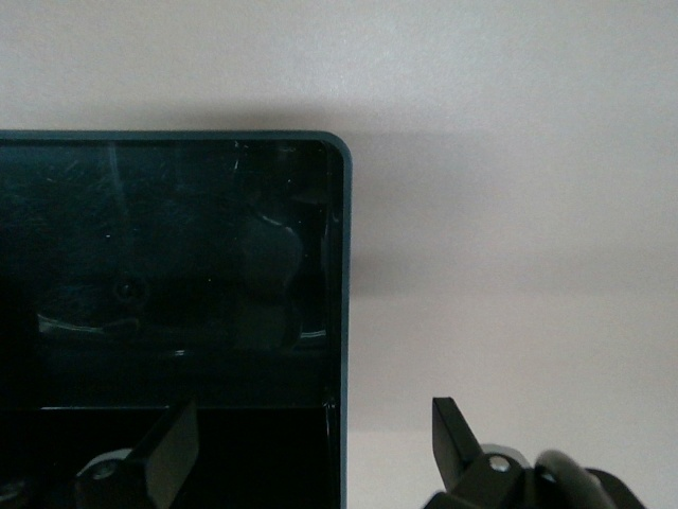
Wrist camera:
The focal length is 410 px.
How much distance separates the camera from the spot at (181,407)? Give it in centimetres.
14.1 centimetres
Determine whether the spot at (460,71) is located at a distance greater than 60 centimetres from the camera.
No
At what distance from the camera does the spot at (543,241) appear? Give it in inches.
11.9 inches
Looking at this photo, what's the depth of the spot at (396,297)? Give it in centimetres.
31.5 centimetres
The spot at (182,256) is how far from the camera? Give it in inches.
11.4 inches
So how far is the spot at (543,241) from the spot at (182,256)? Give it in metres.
0.262 metres
